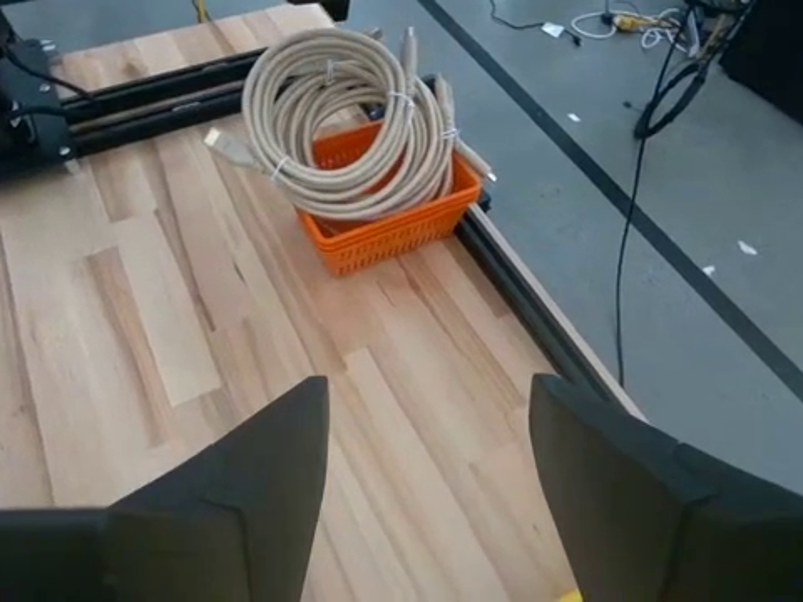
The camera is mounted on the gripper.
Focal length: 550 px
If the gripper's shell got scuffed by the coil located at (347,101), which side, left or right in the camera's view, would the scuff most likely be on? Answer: Left.
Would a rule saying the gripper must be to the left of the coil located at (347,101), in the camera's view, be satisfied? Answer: No.
